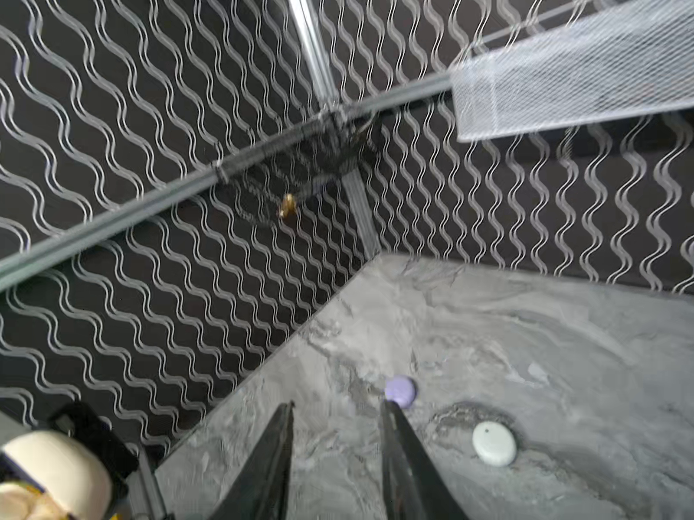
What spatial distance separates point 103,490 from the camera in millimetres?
112

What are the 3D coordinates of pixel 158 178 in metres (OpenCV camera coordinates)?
(-0.343, -0.139, 0.513)

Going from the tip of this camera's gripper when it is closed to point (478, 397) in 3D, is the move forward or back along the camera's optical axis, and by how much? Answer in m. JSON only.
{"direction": "forward", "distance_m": 0.356}

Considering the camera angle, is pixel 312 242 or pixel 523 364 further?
pixel 312 242

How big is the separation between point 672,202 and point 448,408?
1.498 ft

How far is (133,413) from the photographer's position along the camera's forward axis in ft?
1.76

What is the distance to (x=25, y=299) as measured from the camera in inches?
16.26

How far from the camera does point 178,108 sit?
20.51 inches

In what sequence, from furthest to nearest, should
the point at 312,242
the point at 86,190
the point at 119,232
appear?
1. the point at 312,242
2. the point at 119,232
3. the point at 86,190

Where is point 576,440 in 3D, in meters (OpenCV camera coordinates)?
(0.282, 0.207, 0.373)

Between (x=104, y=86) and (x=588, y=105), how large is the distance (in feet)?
2.27

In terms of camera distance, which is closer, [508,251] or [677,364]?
[677,364]

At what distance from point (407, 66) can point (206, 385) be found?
0.78 metres

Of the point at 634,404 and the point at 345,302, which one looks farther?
the point at 345,302

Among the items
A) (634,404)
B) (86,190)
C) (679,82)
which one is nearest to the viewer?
(679,82)

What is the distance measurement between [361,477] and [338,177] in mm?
558

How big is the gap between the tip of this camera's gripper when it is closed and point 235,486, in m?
0.04

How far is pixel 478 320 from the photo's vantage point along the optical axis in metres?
0.57

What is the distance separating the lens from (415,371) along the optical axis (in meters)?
0.52

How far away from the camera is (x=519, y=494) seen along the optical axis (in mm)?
348

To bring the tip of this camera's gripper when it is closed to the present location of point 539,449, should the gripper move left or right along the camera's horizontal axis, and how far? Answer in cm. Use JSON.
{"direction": "right", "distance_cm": 24.4}

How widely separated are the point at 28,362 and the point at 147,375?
6.62 inches

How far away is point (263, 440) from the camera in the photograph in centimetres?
7.5

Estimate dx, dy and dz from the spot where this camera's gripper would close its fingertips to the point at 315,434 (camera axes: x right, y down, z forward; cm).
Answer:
(-4.9, 22.0, 38.7)

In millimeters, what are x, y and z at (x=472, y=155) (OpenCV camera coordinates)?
(265, -209, 623)

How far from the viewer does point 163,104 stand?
1.651 ft

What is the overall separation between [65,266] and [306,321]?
472 millimetres
